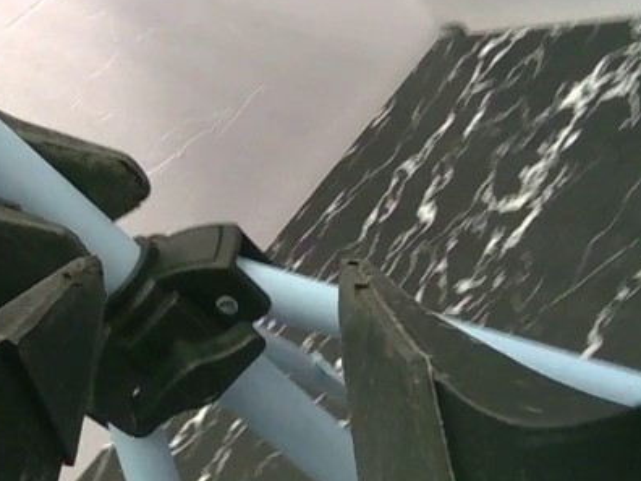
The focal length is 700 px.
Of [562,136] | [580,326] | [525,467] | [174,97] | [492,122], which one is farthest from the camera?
[174,97]

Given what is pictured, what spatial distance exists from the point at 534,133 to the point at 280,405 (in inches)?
17.45

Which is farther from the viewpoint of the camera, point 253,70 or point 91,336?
point 253,70

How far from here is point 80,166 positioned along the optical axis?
0.574 ft

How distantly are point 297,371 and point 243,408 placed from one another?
28 mm

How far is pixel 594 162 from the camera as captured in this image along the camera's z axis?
52.4 cm

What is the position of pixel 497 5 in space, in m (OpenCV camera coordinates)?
(0.184, -0.246, 0.737)

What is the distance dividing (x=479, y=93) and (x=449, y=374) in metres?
0.628

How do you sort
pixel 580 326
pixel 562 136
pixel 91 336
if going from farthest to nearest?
1. pixel 562 136
2. pixel 580 326
3. pixel 91 336

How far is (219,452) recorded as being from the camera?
56.9 centimetres

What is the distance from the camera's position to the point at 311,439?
8.46 inches

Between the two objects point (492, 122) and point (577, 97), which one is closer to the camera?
point (577, 97)

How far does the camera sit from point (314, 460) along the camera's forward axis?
21.8 centimetres

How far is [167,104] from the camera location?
681 millimetres

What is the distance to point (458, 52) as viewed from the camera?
759 mm

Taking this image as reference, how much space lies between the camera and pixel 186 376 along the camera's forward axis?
0.548 feet

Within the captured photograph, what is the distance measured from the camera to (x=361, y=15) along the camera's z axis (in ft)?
2.562

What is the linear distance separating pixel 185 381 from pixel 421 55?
71.2 cm

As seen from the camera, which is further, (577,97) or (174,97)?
(174,97)

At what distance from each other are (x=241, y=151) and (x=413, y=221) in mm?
216

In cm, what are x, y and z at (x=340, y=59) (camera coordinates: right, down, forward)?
(2.1, -20.2, 77.6)

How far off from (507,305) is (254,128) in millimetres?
355

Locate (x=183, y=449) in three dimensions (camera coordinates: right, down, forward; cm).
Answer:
(-11.7, 17.6, 59.8)
